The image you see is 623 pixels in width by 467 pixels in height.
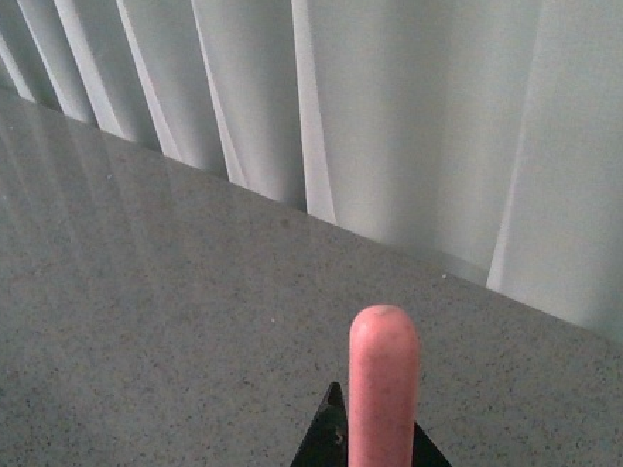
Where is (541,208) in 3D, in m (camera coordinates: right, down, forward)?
(0.168, -0.018, 0.416)

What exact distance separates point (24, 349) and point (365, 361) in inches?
18.82

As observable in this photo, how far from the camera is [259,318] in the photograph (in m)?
0.477

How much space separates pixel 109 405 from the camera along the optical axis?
1.339 ft

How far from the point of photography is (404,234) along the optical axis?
21.74 inches

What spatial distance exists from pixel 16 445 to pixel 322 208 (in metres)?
0.344

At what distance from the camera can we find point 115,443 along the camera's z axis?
0.380m

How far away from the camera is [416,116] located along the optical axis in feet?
1.552

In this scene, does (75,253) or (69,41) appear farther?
(69,41)

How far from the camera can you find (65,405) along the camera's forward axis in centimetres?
41.1

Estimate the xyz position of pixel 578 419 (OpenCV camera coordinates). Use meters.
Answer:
(0.175, 0.123, 0.364)

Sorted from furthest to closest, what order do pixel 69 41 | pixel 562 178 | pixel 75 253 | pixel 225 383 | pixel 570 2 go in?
pixel 69 41 > pixel 75 253 > pixel 225 383 > pixel 562 178 > pixel 570 2

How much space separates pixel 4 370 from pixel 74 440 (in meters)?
0.110

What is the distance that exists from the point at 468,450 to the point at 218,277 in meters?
0.274

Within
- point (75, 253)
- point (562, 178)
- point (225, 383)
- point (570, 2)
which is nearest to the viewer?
point (570, 2)

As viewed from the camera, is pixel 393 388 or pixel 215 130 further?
pixel 215 130

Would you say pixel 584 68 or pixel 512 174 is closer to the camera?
pixel 584 68

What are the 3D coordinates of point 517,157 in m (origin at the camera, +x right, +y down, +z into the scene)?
(0.146, -0.054, 0.406)

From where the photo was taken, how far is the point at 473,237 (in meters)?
0.510

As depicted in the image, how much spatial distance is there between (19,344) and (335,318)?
0.897 ft

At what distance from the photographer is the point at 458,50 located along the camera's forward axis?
0.430 m

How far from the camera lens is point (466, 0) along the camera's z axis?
1.316 feet

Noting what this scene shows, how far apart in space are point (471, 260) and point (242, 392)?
0.245 m
